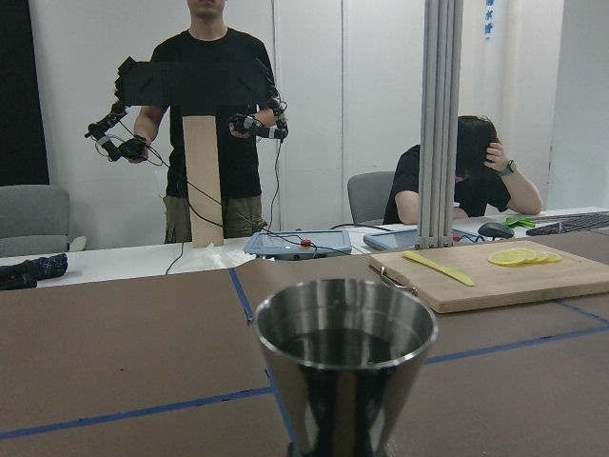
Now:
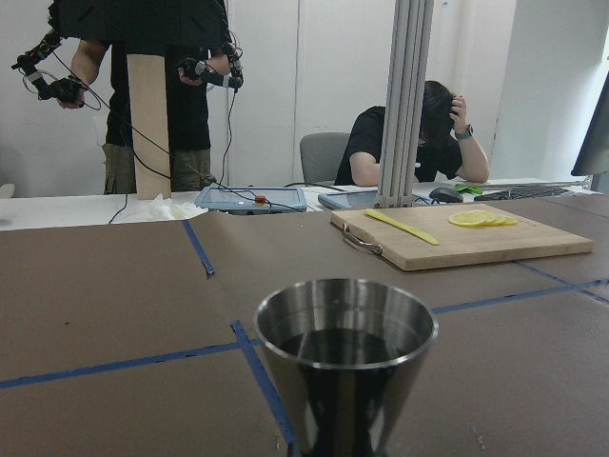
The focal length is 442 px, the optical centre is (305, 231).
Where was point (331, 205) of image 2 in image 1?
[376, 245]
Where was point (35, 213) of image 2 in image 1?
[102, 264]
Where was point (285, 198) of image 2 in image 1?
[331, 240]
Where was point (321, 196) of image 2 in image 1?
[366, 237]
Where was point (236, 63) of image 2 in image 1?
[281, 116]
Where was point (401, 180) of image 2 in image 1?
[439, 220]
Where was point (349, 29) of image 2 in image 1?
[392, 72]
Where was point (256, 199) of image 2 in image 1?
[302, 243]
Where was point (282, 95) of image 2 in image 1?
[329, 139]
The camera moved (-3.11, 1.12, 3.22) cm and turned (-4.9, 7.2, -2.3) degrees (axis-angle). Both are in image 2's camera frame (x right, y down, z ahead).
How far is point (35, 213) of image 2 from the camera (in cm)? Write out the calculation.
Match in image 1: (102, 264)
Lens distortion: small
Corrected for the turn = (102, 264) rotated by (4.9, -7.2, 2.3) degrees = (30, 217)
Parallax in x = 30 - 35 = -5 px, too small to triangulate
Depth ≈ 109.9 cm
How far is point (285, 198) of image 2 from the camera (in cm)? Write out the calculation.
Match in image 1: (331, 240)
Lens distortion: small
Corrected for the turn = (331, 240) rotated by (4.9, -7.2, 2.3) degrees = (276, 202)
Parallax in x = 276 - 285 = -9 px, too small to triangulate
Depth ≈ 124.1 cm
